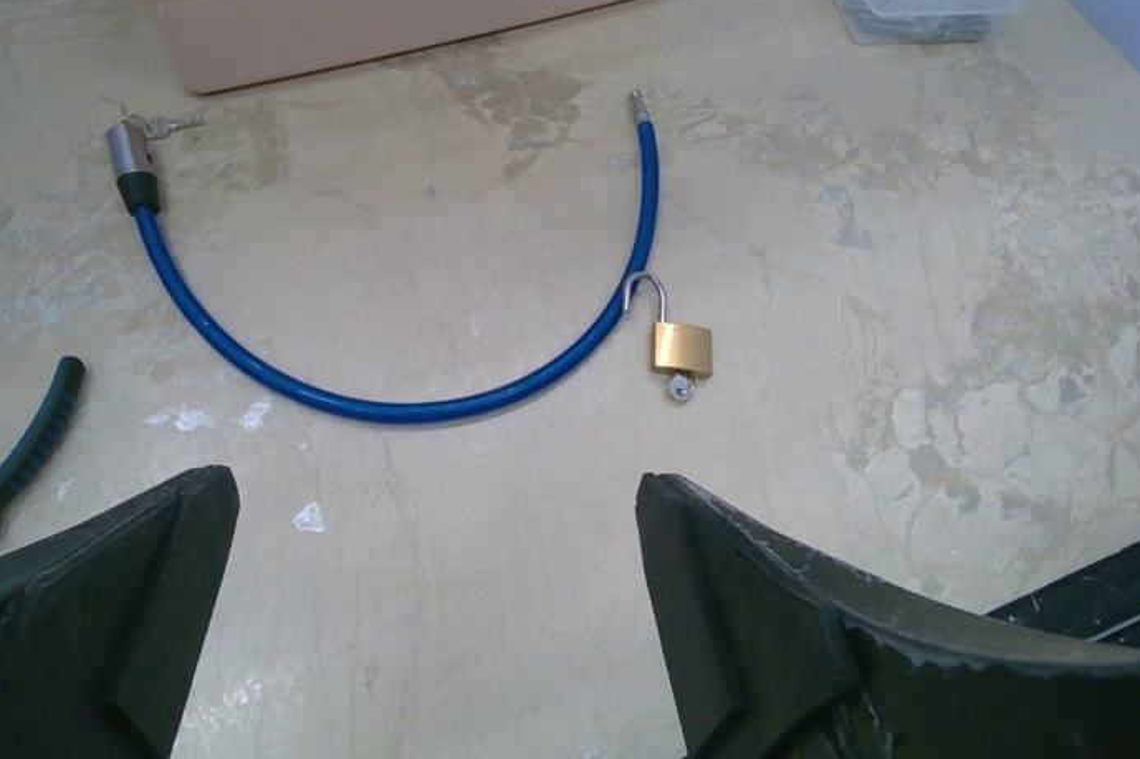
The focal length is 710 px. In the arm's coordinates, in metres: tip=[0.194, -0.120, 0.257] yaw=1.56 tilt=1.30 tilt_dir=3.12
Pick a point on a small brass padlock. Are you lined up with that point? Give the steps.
Small brass padlock: pixel (682, 344)
Going straight down, the gripper lands at: (425, 626)
Error right in the picture ≈ 0.154 m
Error up in the picture ≈ 0.166 m
Picture right, in the arm's axes = (cos(yaw), sin(yaw)) = (cos(1.56), sin(1.56)) = (0.011, 1.000)
Picture up, in the arm's axes = (-sin(yaw), cos(yaw)) = (-1.000, 0.011)
Move = error right × picture right + error up × picture up = 0.154 × (0.011, 1.000) + 0.166 × (-1.000, 0.011) = (-0.164, 0.156) m
Goal = tip + move = (0.194, -0.120) + (-0.164, 0.156) = (0.030, 0.036) m
Length of the move = √((-0.164)² + 0.156²) = 0.226 m
Lined up (within 0.02 m)? 0.226 ≥ 0.02, so no
